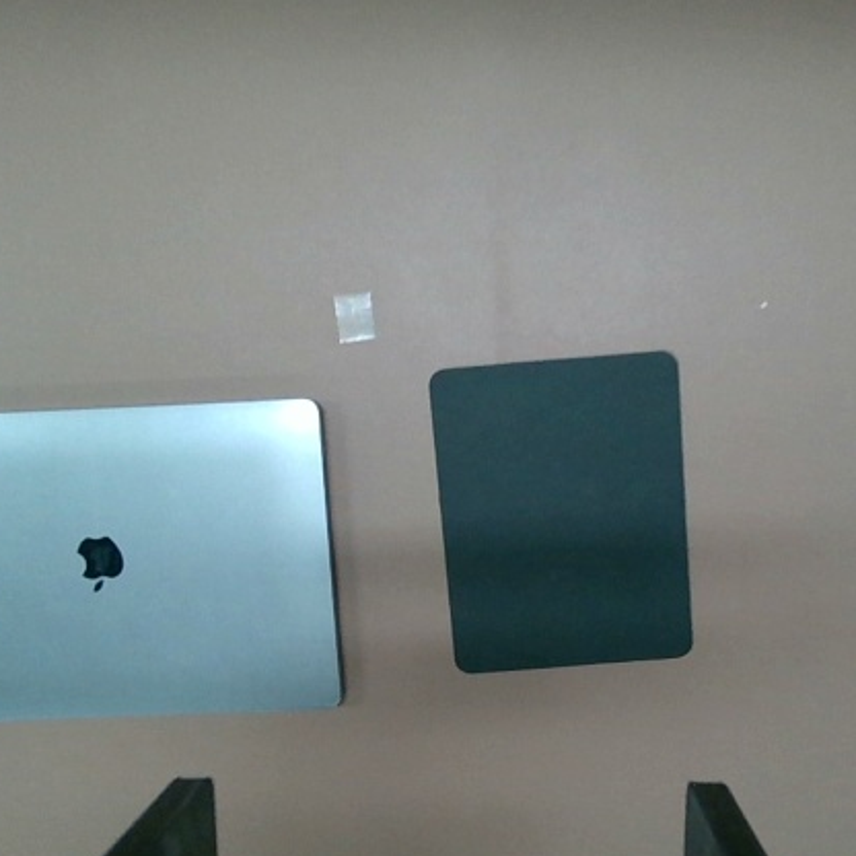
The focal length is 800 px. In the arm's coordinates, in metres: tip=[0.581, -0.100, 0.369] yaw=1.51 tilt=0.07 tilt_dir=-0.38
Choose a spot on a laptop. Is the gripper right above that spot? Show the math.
Laptop: pixel (99, 560)
Going straight down, the gripper lands at: (499, 505)
Offset right in the picture ≈ -0.267 m
Offset up in the picture ≈ -0.031 m
Picture right, in the arm's axes = (cos(yaw), sin(yaw)) = (cos(1.51), sin(1.51)) = (0.061, 0.998)
Picture up, in the arm's axes = (-sin(yaw), cos(yaw)) = (-0.998, 0.061)
Move = offset right × picture right + offset up × picture up = -0.267 × (0.061, 0.998) + (-0.031) × (-0.998, 0.061) = (0.015, -0.268) m
Goal = tip + move = (0.581, -0.100) + (0.015, -0.268) = (0.596, -0.368) m
Distance to move = √(0.015² + (-0.268)²) = 0.268 m
Lined up (within 0.02 m)? 0.268 ≥ 0.02, so no
